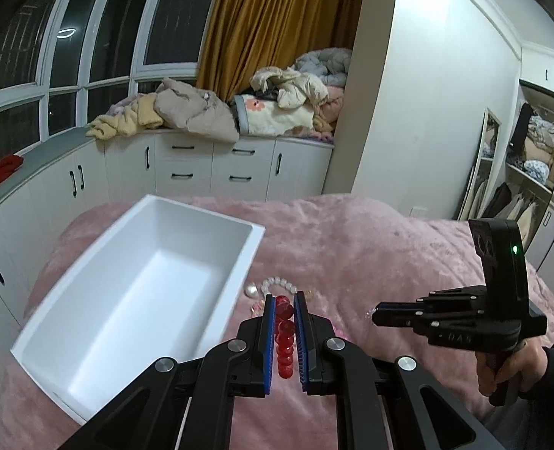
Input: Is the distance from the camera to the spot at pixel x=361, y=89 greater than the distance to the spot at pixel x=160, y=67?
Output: Nope.
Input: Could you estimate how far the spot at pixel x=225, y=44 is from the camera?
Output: About 4.2 feet.
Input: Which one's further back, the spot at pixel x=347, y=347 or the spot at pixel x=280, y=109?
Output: The spot at pixel x=280, y=109.
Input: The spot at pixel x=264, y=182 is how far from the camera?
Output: About 4.8 feet.
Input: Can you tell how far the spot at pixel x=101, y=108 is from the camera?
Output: About 4.6 feet.
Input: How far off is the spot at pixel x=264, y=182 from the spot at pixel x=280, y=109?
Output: About 1.5 feet.
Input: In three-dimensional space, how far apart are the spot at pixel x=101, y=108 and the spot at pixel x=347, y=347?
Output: About 7.6 feet.
